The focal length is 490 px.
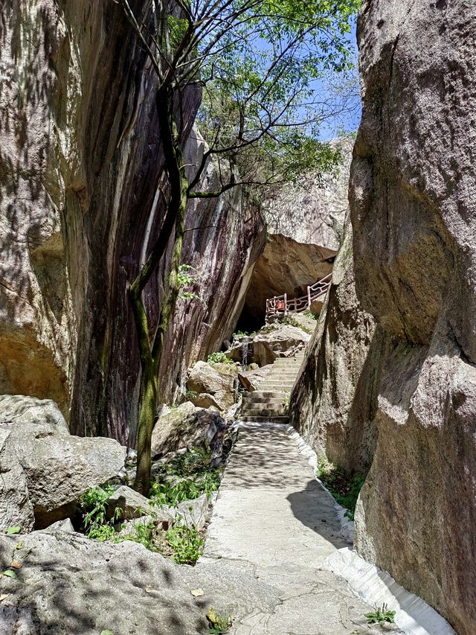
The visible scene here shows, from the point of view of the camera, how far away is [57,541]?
2814mm

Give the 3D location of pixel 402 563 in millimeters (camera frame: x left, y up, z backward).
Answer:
(-964, -1441, -2867)

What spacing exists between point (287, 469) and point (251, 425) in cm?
362

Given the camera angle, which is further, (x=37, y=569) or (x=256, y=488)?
(x=256, y=488)

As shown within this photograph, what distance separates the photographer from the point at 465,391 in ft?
7.14

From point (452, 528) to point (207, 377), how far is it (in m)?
13.3

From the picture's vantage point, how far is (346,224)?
8336mm

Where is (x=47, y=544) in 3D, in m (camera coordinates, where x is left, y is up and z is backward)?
(1.06, -1.27, -2.74)

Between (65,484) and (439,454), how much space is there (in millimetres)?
2842

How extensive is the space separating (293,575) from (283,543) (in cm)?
67

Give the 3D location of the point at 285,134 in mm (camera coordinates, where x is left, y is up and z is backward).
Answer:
(-1022, 3899, -10438)

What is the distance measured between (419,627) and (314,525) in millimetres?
2028

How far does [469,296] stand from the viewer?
7.65 ft

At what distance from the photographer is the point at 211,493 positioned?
18.7 feet

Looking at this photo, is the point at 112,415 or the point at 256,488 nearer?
the point at 256,488

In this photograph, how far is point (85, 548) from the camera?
115 inches

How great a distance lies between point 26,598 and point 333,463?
4892 millimetres

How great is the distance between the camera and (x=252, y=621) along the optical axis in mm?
2711

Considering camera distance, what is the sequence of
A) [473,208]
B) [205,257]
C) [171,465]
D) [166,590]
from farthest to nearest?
[205,257] → [171,465] → [166,590] → [473,208]

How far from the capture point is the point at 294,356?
17672 millimetres

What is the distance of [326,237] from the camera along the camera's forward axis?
23.4 metres

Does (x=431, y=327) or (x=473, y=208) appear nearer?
(x=473, y=208)

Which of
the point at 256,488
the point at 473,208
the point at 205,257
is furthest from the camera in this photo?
the point at 205,257
